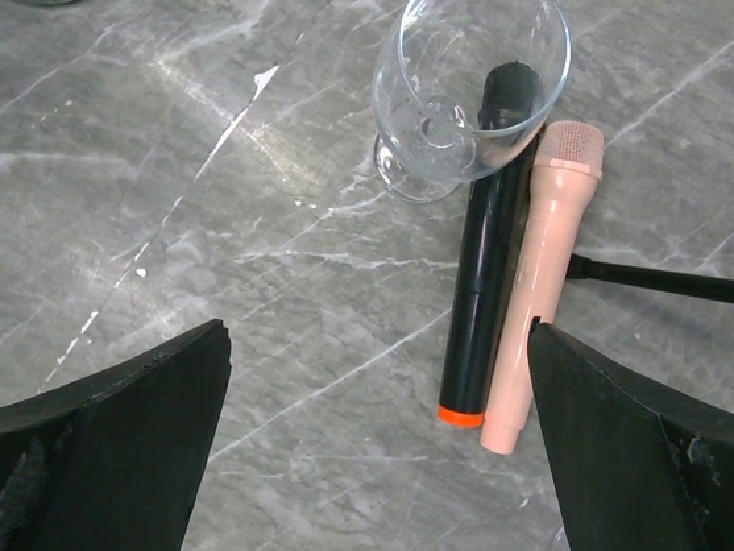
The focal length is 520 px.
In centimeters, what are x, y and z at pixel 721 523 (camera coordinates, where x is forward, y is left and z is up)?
(5.8, -4.2, -2.9)

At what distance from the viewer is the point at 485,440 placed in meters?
0.360

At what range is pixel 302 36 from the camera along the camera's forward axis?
1.214 ft

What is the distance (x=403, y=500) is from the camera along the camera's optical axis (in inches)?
15.20

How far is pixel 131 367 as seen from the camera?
10.8 centimetres

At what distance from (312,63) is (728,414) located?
13.91 inches

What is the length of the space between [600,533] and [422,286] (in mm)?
289

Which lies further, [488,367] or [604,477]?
[488,367]

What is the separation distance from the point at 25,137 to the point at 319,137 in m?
0.205

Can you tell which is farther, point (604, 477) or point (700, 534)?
point (604, 477)

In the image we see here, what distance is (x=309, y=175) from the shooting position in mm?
375

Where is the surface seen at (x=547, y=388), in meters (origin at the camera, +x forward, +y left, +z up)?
(0.126, -0.045, -0.028)

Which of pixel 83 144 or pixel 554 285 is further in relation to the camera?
pixel 83 144

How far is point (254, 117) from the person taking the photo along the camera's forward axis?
372 mm

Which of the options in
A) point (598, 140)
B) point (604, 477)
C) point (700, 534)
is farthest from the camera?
point (598, 140)

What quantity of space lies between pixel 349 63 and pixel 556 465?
1.065 ft

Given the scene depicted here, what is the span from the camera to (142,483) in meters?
0.102

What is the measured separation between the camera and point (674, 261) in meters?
0.380

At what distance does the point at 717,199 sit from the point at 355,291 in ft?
0.935

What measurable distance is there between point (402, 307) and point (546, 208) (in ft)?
0.402

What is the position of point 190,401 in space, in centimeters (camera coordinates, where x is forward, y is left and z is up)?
(12.3, 4.1, -2.9)

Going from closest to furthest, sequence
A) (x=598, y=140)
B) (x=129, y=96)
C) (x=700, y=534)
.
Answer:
(x=700, y=534) < (x=598, y=140) < (x=129, y=96)

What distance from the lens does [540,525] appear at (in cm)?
38.8
